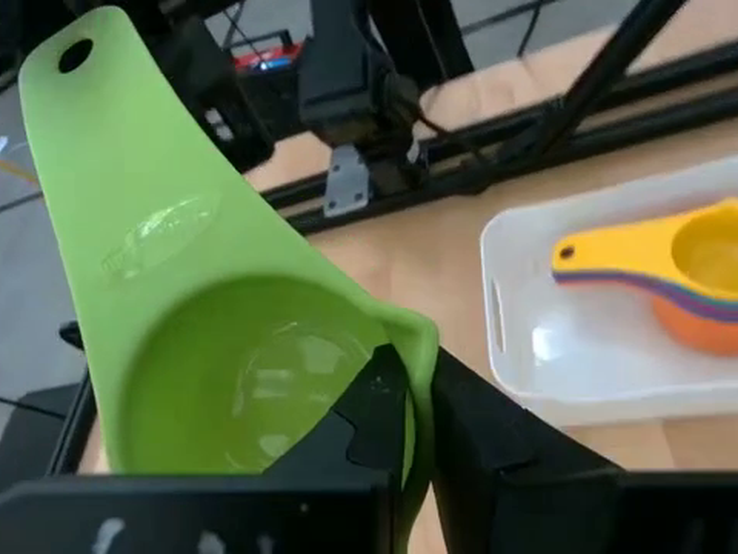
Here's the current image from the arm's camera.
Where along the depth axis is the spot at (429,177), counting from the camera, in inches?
19.2 inches, roughly.
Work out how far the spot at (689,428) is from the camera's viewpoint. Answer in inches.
Close to 11.7 inches.
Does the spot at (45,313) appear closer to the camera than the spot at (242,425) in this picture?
no
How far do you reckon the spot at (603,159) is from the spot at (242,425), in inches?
It comes to 16.0 inches.
